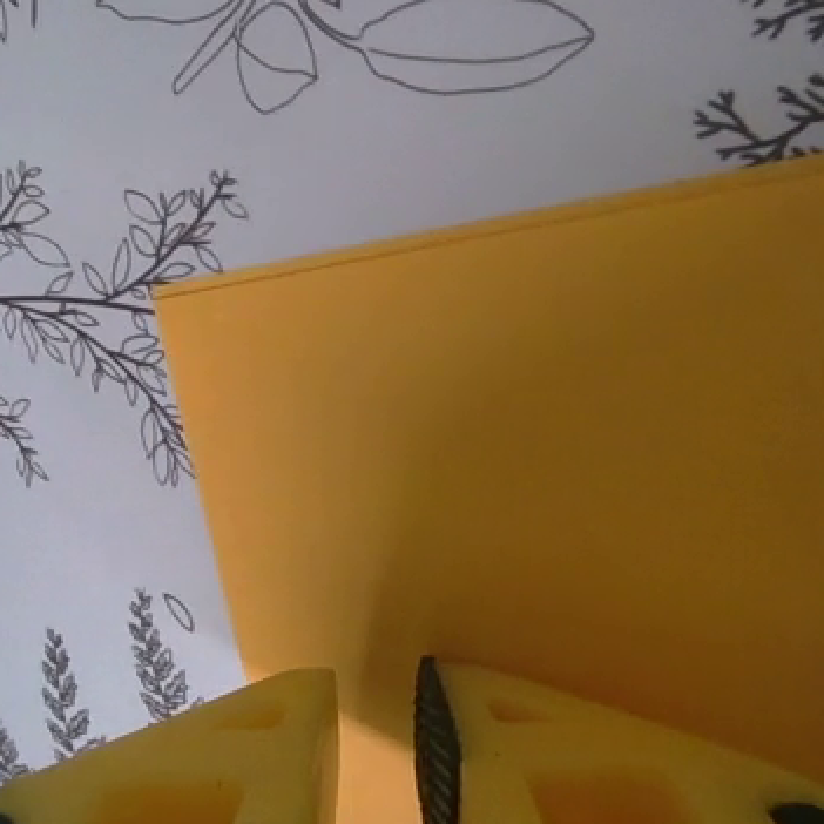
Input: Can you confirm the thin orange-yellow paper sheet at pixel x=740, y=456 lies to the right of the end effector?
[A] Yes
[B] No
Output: [A]
